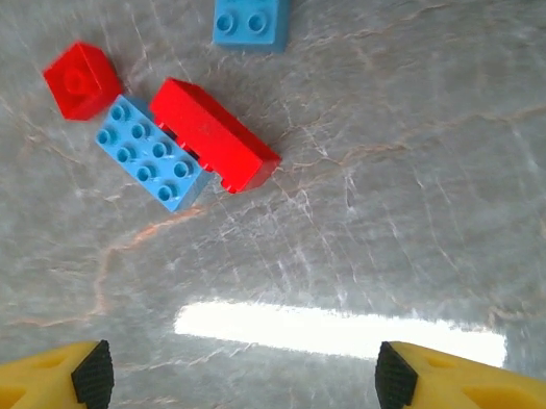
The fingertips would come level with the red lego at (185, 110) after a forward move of 13 centimetres.
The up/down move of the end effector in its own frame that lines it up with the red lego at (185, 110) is 3 centimetres up.
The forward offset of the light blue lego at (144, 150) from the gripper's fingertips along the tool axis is 14 centimetres.
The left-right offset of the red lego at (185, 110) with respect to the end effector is 3 centimetres left.
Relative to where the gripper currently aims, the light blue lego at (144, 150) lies 5 centimetres left and 0 centimetres up.
